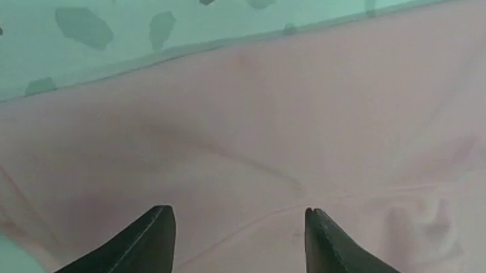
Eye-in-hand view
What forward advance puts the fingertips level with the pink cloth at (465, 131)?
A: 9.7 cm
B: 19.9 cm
A
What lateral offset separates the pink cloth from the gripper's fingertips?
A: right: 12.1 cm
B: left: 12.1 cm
A
